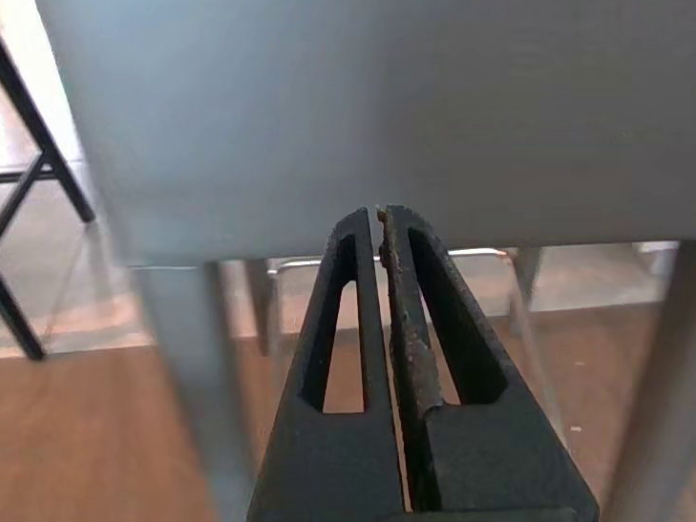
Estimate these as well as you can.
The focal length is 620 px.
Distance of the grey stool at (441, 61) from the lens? about 10.0in
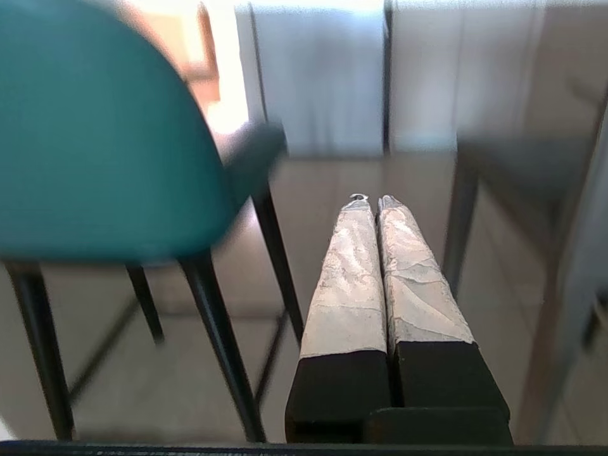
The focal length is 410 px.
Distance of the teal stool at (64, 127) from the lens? about 15.8in
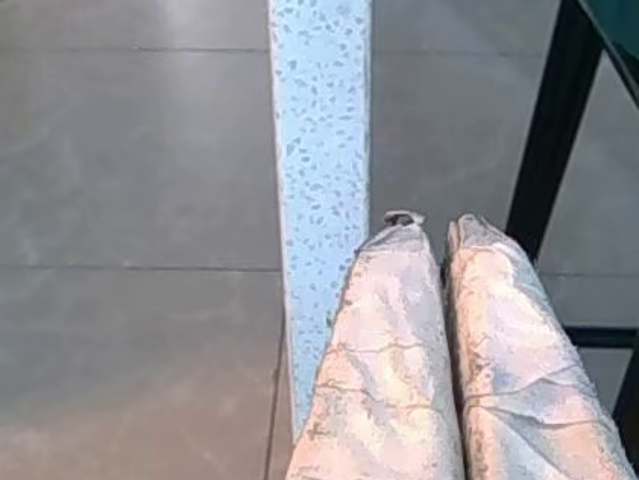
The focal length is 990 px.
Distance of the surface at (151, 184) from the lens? about 55.8in
